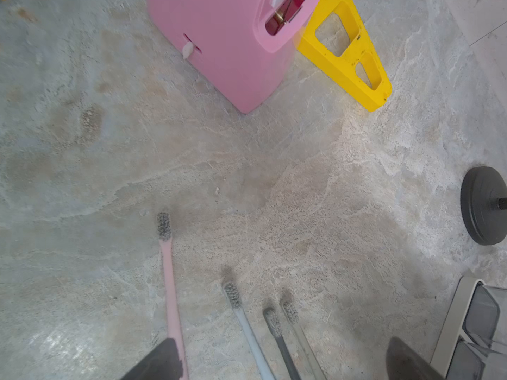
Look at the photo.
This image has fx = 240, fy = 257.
(1) How far off are the gripper fingertips from the grey toothbrush located at (269, 312)?
A: 0.114 m
B: 0.070 m
Solution: A: 0.114 m
(2) Do I correct left or right to get aligned with the black stand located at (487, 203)?
A: left
B: right
Solution: B: right
(3) how far do I still have to push forward to be even with the black stand
A: 0.134 m
B: 0.246 m
C: 0.073 m
Solution: B: 0.246 m
